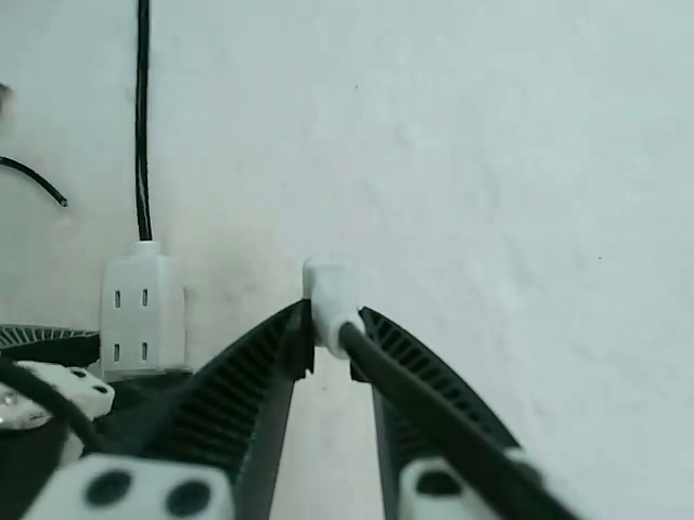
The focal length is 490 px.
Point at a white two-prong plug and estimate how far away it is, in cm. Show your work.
Pixel: (329, 290)
Edge pixels: (311, 312), (358, 303)
Apparent size = √((358 - 311)² + (312 - 303)²) = 48 px
Physical size ≈ 1.3 cm
Distance from the camera = focal length · physical size / apparent size = 490 · 1.3 / 48 = 13.3 cm
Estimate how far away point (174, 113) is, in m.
0.237
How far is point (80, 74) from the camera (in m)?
0.244
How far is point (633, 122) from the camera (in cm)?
21.0
